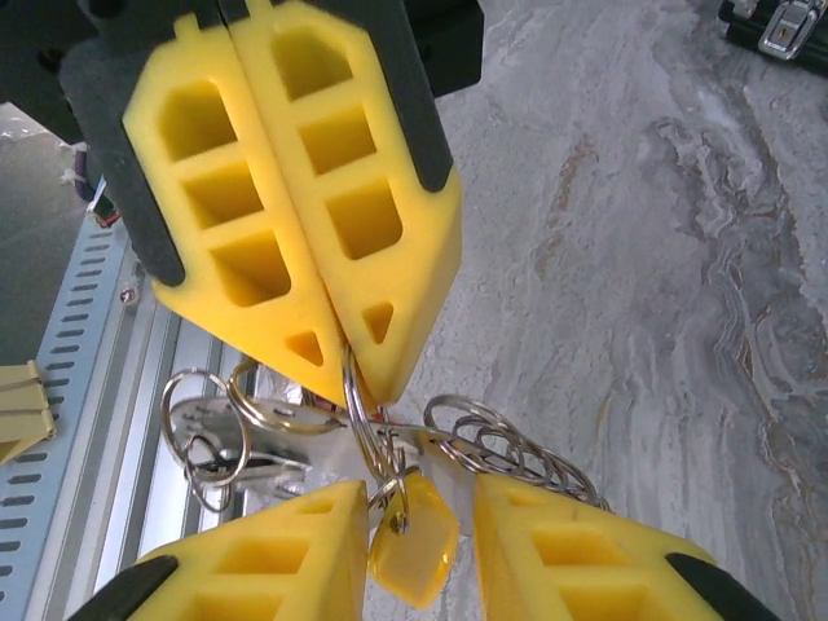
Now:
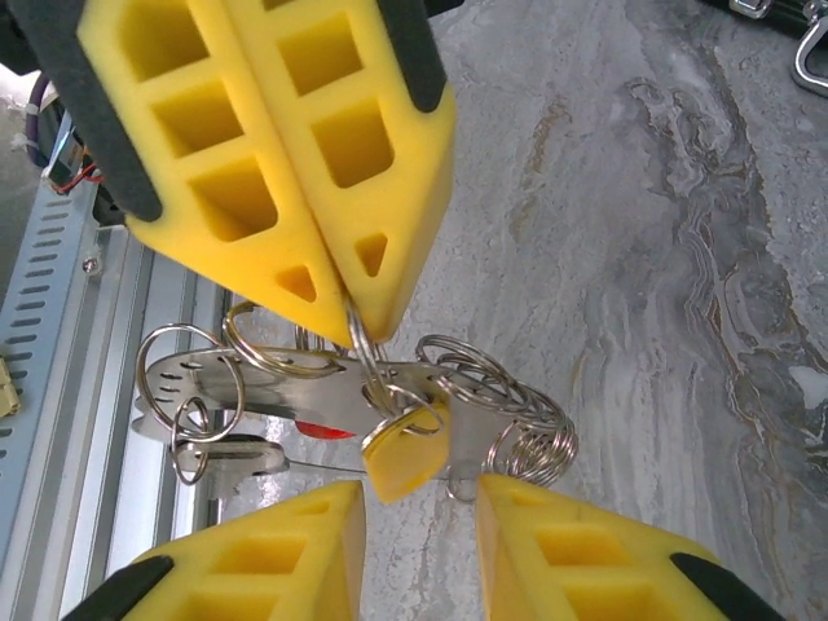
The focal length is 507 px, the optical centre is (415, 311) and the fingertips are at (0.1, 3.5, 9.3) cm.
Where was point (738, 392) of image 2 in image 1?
[771, 440]
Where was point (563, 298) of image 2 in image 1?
[588, 337]
